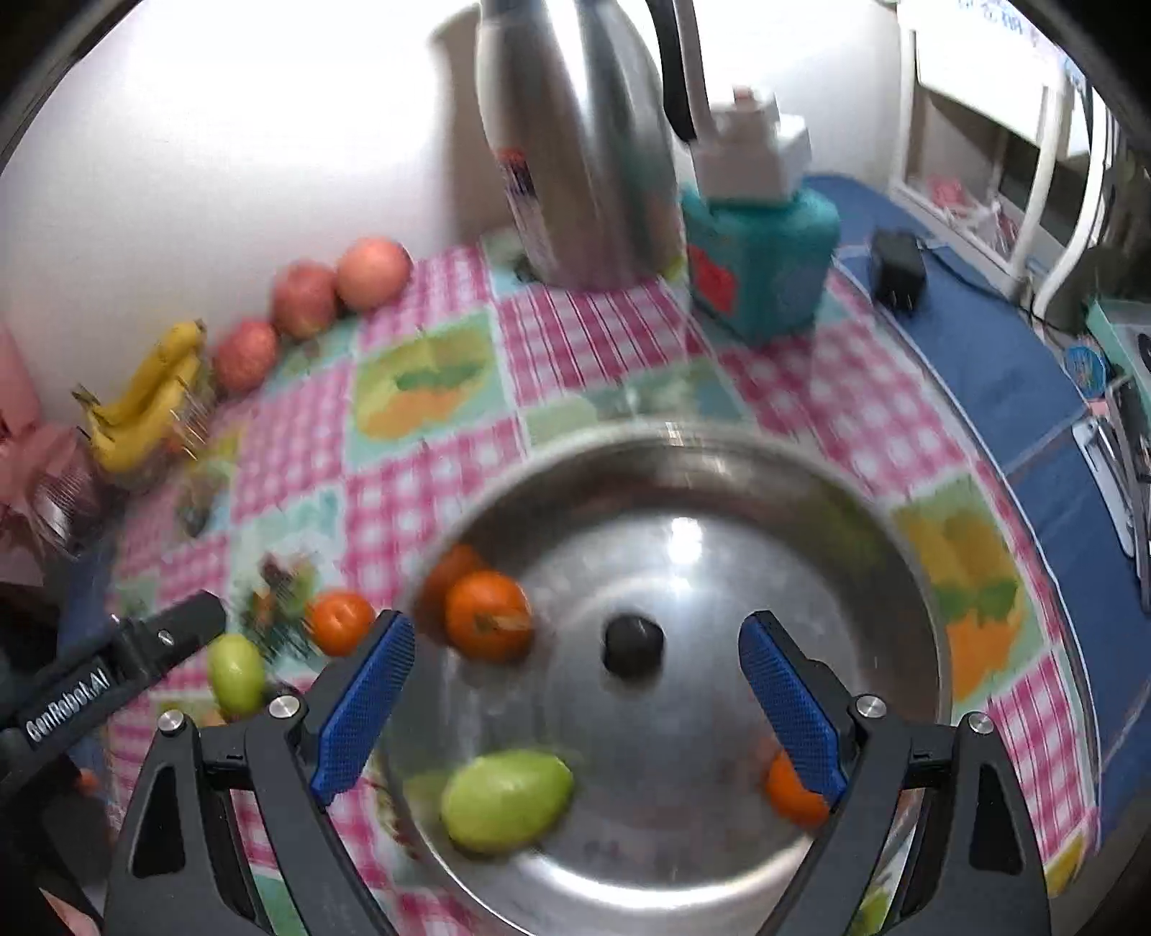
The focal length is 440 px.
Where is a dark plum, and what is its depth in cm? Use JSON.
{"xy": [633, 646], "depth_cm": 16.2}
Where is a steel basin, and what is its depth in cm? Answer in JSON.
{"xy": [728, 466], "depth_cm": 18.7}
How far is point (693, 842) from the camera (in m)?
0.134
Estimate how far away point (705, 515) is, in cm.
19.7
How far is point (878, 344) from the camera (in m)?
0.230
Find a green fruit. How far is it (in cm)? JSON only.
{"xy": [506, 801], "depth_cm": 13.0}
